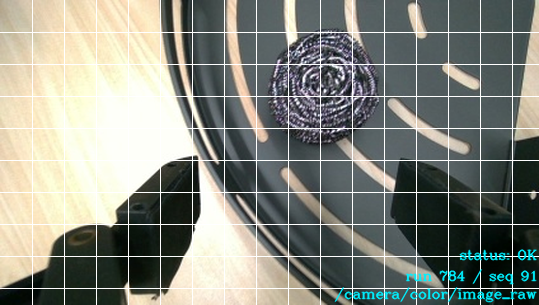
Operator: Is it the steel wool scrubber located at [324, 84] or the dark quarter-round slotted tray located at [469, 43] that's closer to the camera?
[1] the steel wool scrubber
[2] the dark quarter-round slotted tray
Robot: 1
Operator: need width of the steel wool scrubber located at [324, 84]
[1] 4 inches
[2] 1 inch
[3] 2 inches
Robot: 3
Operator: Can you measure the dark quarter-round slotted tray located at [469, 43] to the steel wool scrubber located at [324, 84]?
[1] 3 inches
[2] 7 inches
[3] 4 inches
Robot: 3
